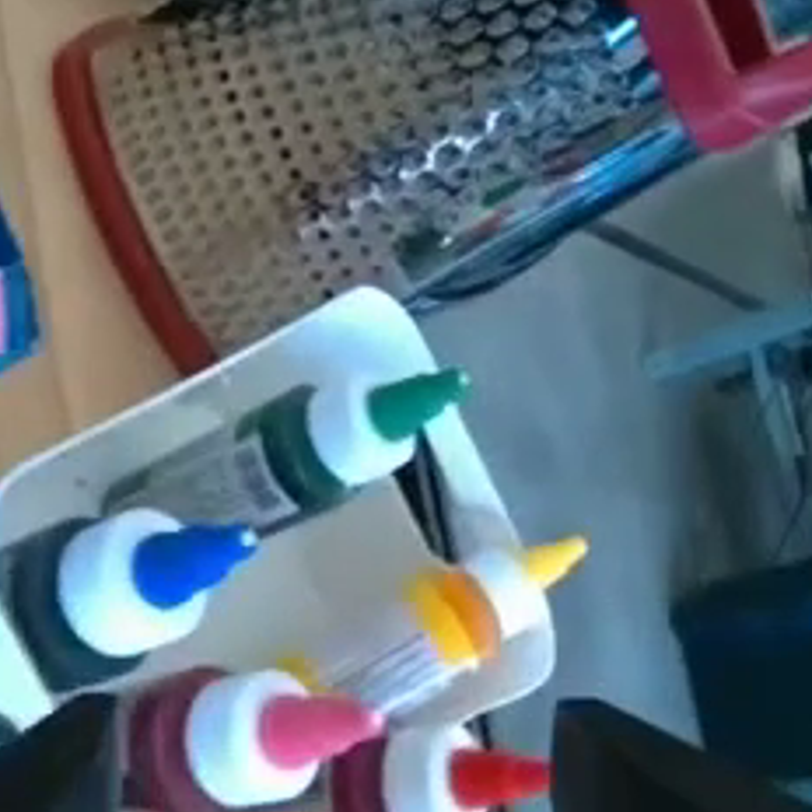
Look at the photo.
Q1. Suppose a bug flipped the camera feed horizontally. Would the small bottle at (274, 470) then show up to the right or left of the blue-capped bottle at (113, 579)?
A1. Left

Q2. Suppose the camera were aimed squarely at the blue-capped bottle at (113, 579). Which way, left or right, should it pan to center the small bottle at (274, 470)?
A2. Right

